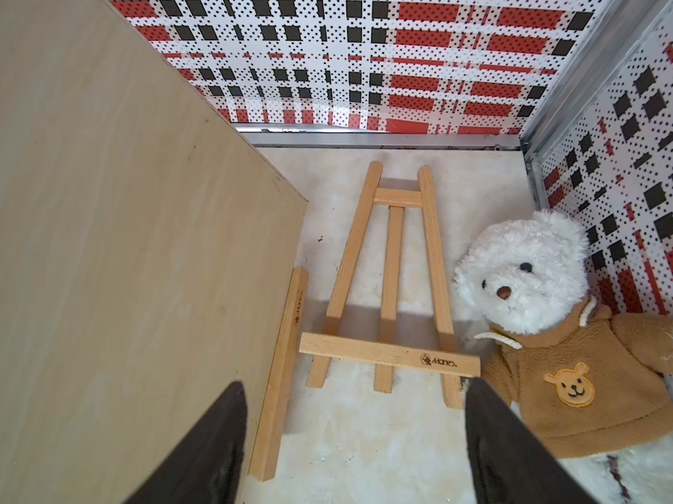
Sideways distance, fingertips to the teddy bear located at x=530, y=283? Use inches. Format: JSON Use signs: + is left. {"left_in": -7.0}
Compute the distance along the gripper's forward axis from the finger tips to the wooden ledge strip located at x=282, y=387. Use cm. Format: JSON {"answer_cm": 17.0}
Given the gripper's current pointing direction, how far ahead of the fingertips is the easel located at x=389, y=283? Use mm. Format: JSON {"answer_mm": 276}
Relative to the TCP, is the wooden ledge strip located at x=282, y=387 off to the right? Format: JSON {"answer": false}
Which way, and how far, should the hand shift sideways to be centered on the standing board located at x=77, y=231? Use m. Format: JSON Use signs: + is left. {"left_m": 0.158}
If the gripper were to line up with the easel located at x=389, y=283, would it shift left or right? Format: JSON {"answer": "right"}
